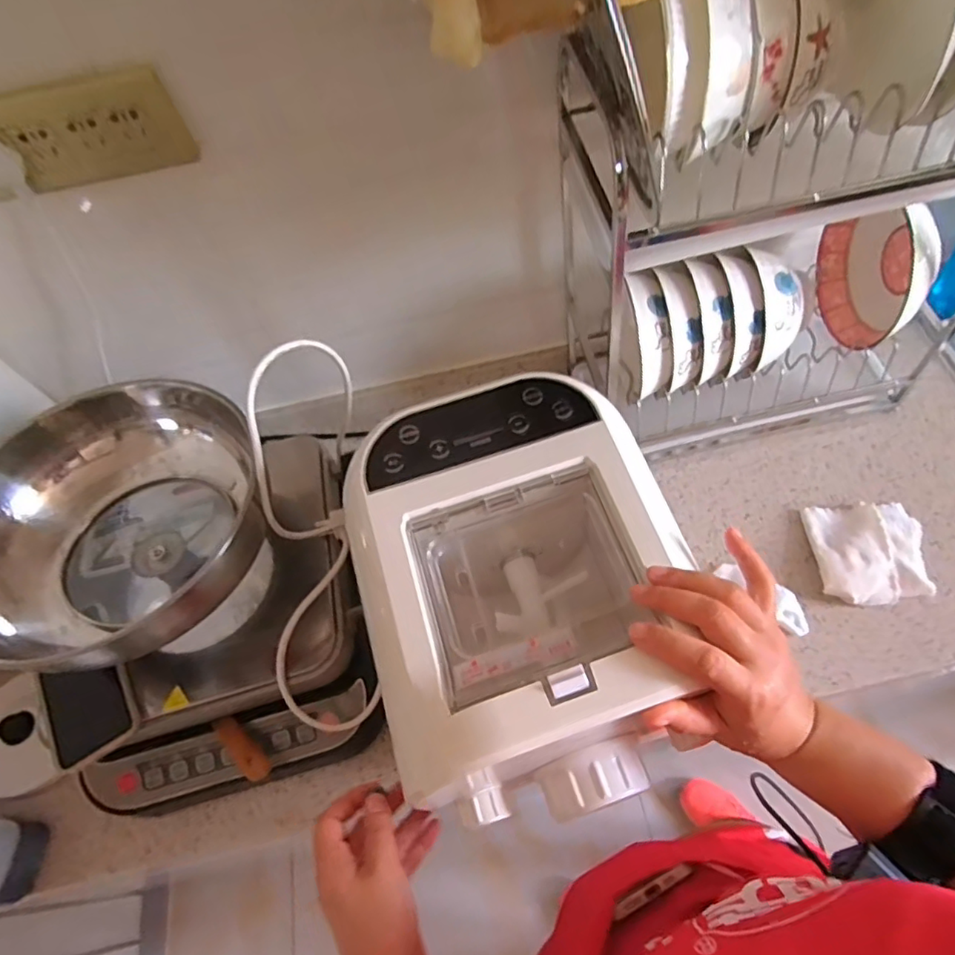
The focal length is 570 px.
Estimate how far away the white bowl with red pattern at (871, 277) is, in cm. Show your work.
Edges: (874, 214), (874, 347)
True size: about 16.1 cm
Size in the image = 347 - 214 = 133 px
Depth = focal length * true size / size in the image = 570 * 16.1 / 133 = 69.0 cm
